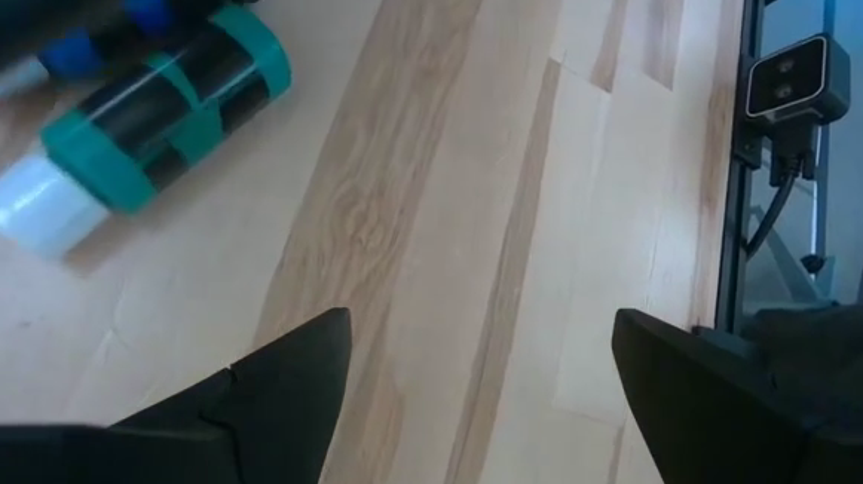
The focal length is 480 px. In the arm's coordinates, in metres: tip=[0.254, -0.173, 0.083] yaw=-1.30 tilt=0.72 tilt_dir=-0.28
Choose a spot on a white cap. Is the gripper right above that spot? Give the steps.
White cap: pixel (34, 204)
Where the gripper would land: (377, 340)
Gap right in the picture ≈ -0.109 m
Gap up in the picture ≈ 0.034 m
Picture right, in the arm's axes = (cos(yaw), sin(yaw)) = (cos(-1.30), sin(-1.30)) = (0.267, -0.964)
Picture up, in the arm's axes = (-sin(yaw), cos(yaw)) = (0.964, 0.267)
Move = gap right * picture right + gap up * picture up = -0.109 * (0.267, -0.964) + 0.034 * (0.964, 0.267) = (0.004, 0.114) m
Target = tip + move = (0.254, -0.173) + (0.004, 0.114) = (0.258, -0.059) m
Distance to move = sqrt(0.004^2 + 0.114^2) = 0.114 m
Lined up (within 0.02 m)? 0.114 >= 0.02, so no
